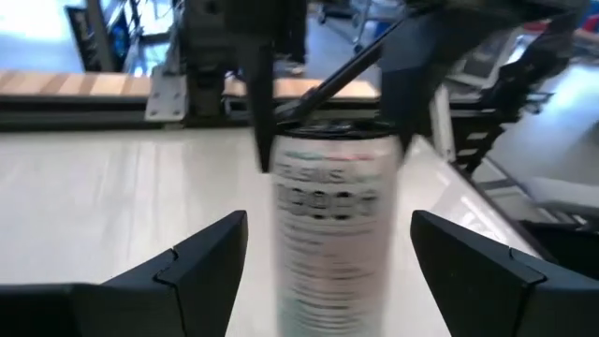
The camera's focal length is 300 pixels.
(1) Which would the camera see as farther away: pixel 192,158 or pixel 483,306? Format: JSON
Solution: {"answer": "pixel 192,158"}
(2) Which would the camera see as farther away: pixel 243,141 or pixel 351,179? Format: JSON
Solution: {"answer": "pixel 243,141"}
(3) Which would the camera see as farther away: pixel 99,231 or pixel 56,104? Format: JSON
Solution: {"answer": "pixel 56,104"}
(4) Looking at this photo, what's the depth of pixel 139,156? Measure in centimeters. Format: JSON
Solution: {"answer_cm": 38.5}
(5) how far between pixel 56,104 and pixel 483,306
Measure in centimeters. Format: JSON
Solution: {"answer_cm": 53.9}
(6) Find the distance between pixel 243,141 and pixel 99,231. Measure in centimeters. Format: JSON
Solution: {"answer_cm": 21.5}
